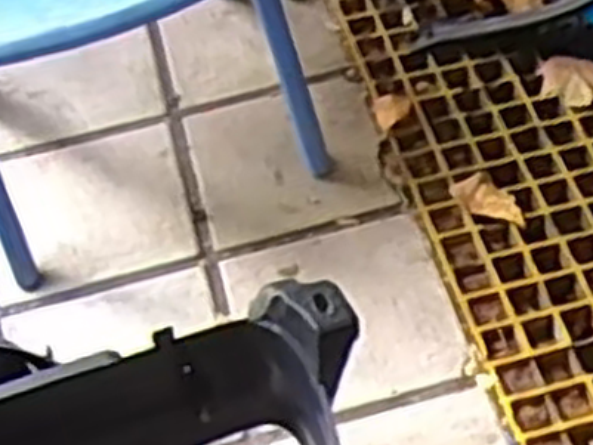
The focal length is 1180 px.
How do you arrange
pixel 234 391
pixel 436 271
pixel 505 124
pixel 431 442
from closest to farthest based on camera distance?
pixel 234 391 → pixel 431 442 → pixel 436 271 → pixel 505 124

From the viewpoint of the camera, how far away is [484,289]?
1108 mm

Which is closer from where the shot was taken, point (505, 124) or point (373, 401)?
point (373, 401)

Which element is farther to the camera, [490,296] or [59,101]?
[59,101]

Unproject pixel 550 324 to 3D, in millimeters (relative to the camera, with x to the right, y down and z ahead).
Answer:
(234, 94, 1078)

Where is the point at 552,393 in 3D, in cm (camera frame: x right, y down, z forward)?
(22.6, 15.2, 103.5)

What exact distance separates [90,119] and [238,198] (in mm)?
220

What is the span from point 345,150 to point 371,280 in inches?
6.77

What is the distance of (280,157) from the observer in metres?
1.242

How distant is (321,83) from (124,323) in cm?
37.4

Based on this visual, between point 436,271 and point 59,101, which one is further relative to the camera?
point 59,101

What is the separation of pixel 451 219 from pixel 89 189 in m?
0.384

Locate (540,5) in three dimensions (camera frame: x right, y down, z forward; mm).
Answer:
(283, -252, 1348)

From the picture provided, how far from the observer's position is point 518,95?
1285 mm

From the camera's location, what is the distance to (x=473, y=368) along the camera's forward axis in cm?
104.3

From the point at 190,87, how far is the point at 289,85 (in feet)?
0.673

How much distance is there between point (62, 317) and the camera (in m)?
1.128

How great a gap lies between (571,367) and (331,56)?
0.486m

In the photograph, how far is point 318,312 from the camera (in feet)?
2.734

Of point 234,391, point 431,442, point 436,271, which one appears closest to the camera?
point 234,391

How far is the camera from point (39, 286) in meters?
1.163

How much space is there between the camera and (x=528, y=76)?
130.1 cm

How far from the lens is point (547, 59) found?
1316 millimetres
